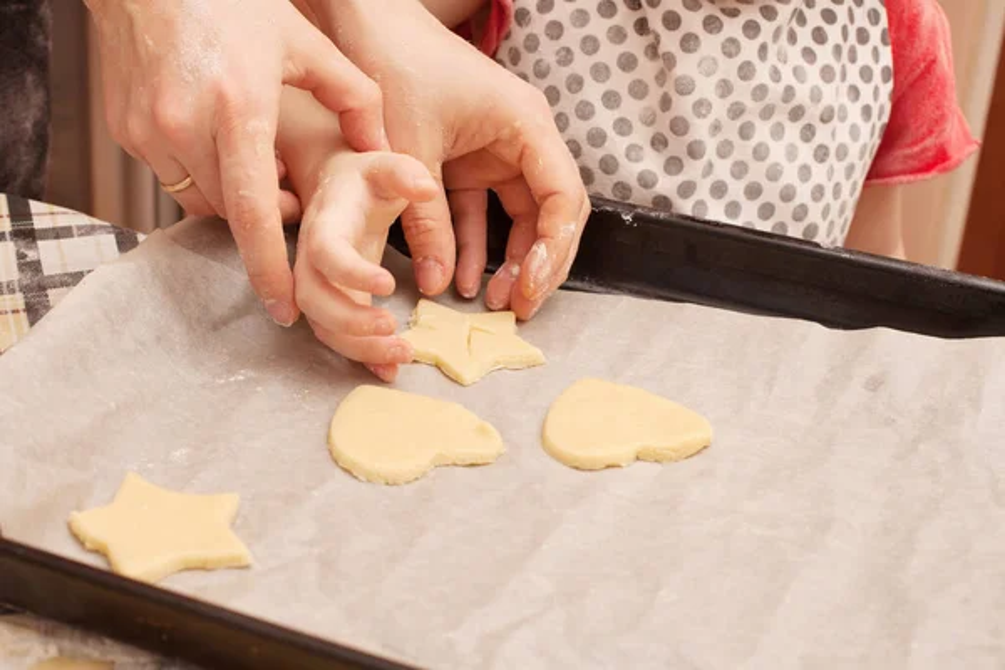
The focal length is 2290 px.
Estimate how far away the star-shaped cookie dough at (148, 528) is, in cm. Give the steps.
Endpoints: (67, 520), (252, 558)
Real size ~ 6.5 cm
Size in pixels = sqrt((252 - 67)**2 + (558 - 520)**2) = 189 px
Distance = focal length * real size / size in pixels = 2290 * 6.5 / 189 = 78.8 cm
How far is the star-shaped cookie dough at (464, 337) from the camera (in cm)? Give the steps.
Endpoints: (401, 336), (545, 357)
Real size ~ 5.8 cm
Size in pixels = sqrt((545 - 401)**2 + (357 - 336)**2) = 146 px
Distance = focal length * real size / size in pixels = 2290 * 5.8 / 146 = 91.0 cm
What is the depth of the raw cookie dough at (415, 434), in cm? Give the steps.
Endpoints: (331, 419), (499, 456)
Real size ~ 6.4 cm
Size in pixels = sqrt((499 - 331)**2 + (456 - 419)**2) = 172 px
Distance = focal length * real size / size in pixels = 2290 * 6.4 / 172 = 85.2 cm
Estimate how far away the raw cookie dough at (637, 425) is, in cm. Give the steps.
Endpoints: (547, 410), (710, 444)
Real size ~ 6.3 cm
Size in pixels = sqrt((710 - 547)**2 + (444 - 410)**2) = 167 px
Distance = focal length * real size / size in pixels = 2290 * 6.3 / 167 = 86.4 cm
